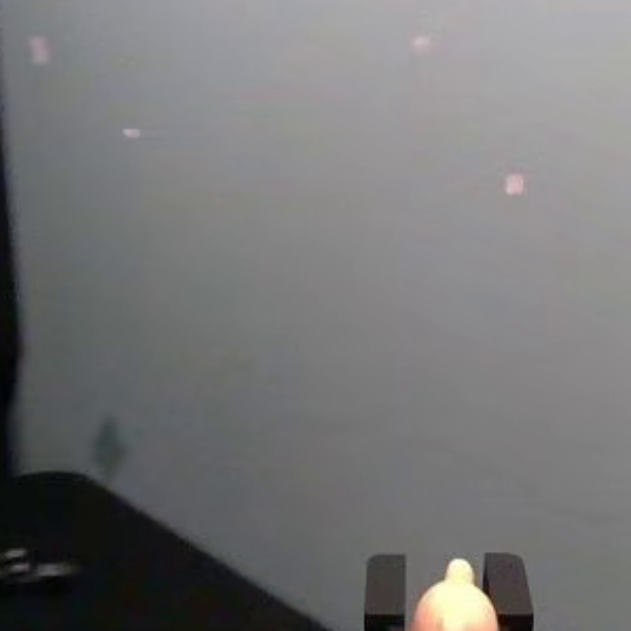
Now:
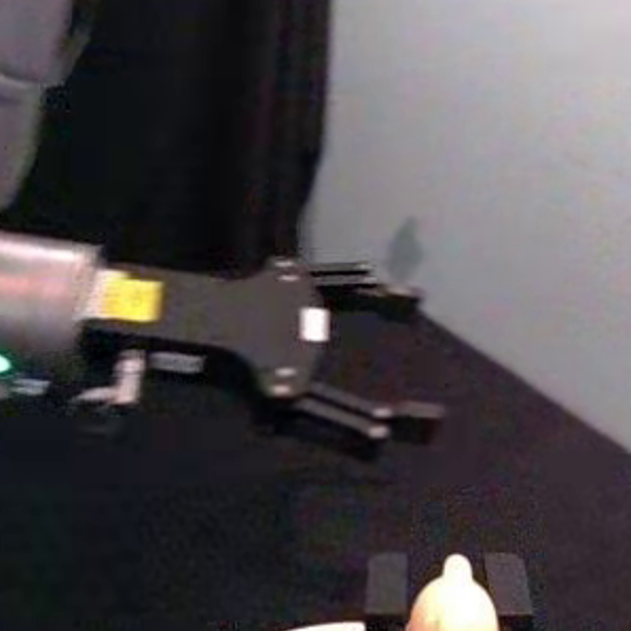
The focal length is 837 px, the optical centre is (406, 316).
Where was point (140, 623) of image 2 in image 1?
out of view
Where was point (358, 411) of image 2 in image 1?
out of view
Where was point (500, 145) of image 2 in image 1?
[175, 352]
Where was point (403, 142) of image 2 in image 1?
[92, 347]
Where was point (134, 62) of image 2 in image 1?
out of view
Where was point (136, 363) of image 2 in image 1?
out of view
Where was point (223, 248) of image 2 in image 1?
out of view
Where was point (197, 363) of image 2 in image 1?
out of view
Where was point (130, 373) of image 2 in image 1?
out of view
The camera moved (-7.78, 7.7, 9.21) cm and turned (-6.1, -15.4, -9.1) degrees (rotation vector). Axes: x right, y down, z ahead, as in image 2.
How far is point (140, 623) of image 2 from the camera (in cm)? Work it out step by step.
Match in image 1: out of view, so can't triangulate
Estimated depth ≈ 36.3 cm
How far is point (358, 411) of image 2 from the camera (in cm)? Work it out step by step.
Match in image 1: out of view, so can't triangulate
Estimated depth ≈ 33.2 cm
